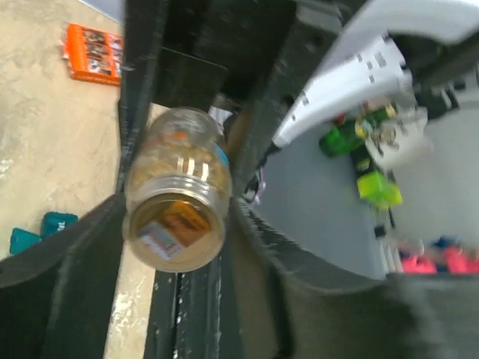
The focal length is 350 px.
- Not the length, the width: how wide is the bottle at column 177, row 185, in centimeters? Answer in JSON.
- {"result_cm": 4.6}
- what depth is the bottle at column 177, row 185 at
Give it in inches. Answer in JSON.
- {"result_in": 5.5}
